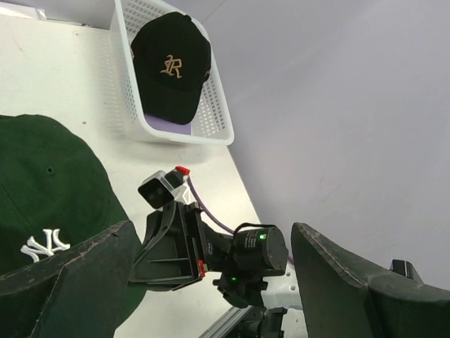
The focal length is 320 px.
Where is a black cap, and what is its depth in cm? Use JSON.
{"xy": [170, 49], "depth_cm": 67.5}
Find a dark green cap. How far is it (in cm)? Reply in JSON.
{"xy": [46, 206], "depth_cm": 29.2}
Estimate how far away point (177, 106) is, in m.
0.712
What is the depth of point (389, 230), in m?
0.758
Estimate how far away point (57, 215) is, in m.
0.297
